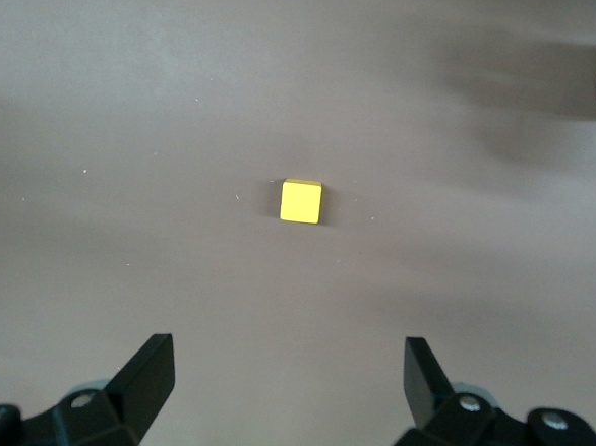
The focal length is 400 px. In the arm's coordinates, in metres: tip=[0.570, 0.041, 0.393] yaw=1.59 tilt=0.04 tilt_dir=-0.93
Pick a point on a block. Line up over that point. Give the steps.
Block: pixel (301, 201)
Where the gripper would land: (315, 212)
Offset right in the picture ≈ -0.019 m
Offset up in the picture ≈ 0.015 m
Picture right, in the arm's axes = (cos(yaw), sin(yaw)) = (cos(1.59), sin(1.59)) = (-0.019, 1.000)
Picture up, in the arm's axes = (-sin(yaw), cos(yaw)) = (-1.000, -0.019)
Move = offset right × picture right + offset up × picture up = -0.019 × (-0.019, 1.000) + 0.015 × (-1.000, -0.019) = (-0.015, -0.019) m
Goal = tip + move = (0.570, 0.041) + (-0.015, -0.019) = (0.555, 0.022) m
Length of the move = √((-0.015)² + (-0.019)²) = 0.024 m
Lined up already (within 0.02 m)? 0.024 ≥ 0.02, so no
